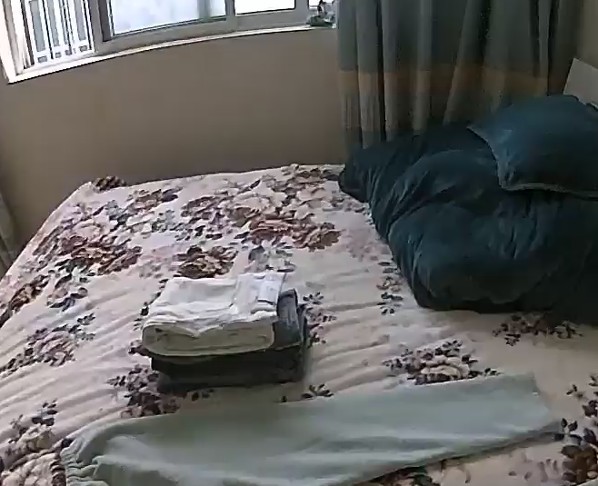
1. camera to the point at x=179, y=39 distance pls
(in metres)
Roughly 2.99 metres.
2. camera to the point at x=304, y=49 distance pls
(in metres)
Roughly 2.90 metres.
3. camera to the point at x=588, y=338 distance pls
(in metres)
Roughly 1.46 metres.
